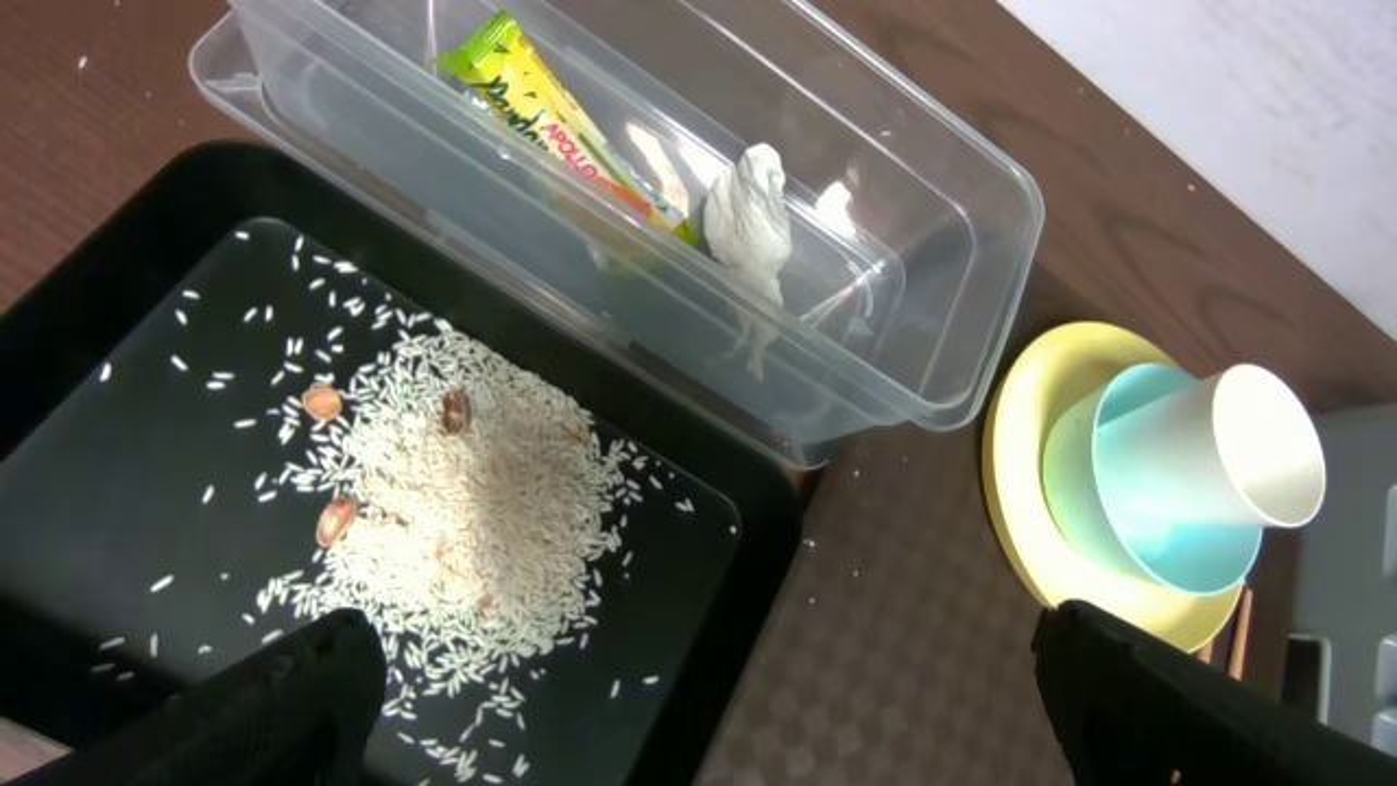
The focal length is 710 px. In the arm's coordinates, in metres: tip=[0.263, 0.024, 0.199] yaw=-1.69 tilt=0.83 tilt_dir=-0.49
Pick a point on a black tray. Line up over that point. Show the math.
Black tray: at (84, 560)
Spot straight below the gripper: (509, 623)
Error right in the picture ≈ -0.143 m
Error up in the picture ≈ 0.020 m
Picture right, in the arm's axes = (cos(yaw), sin(yaw)) = (cos(-1.69), sin(-1.69)) = (-0.119, -0.993)
Picture up, in the arm's axes = (-sin(yaw), cos(yaw)) = (0.993, -0.119)
Move = error right × picture right + error up × picture up = -0.143 × (-0.119, -0.993) + 0.020 × (0.993, -0.119) = (0.037, 0.140) m
Target = tip + move = (0.263, 0.024) + (0.037, 0.140) = (0.300, 0.164) m
Length of the move = √(0.037² + 0.140²) = 0.145 m
Lined up before moving (within 0.02 m)? 0.145 ≥ 0.02, so no
